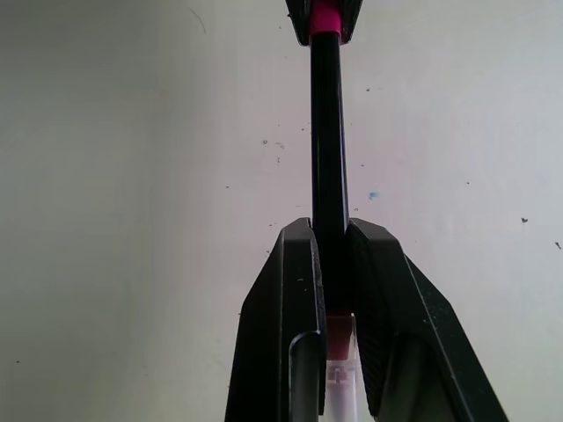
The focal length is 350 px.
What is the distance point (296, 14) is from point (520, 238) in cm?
14.9

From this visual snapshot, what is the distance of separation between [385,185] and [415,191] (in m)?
0.015

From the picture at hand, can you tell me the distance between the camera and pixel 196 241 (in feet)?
0.473

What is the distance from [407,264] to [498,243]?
0.124 metres

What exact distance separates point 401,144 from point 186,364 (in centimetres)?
13.8

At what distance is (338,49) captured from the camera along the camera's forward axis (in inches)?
4.20

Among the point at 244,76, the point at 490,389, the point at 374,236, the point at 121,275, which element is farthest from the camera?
the point at 244,76

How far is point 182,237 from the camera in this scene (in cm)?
14.4

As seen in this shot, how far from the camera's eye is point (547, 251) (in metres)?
0.170

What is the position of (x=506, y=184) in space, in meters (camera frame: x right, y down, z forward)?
(0.118, -0.014, 0.176)

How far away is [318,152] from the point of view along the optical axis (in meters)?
0.095

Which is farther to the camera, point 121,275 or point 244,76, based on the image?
point 244,76

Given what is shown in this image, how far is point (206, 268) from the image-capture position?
0.142 meters

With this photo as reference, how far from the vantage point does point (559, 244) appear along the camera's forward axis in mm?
172

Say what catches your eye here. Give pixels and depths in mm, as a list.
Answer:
- black marker [327, 140]: 95 mm

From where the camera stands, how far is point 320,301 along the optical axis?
64 millimetres

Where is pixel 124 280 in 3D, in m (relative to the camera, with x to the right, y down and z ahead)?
(-0.060, 0.027, 0.135)

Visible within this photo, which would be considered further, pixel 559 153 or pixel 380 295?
pixel 559 153
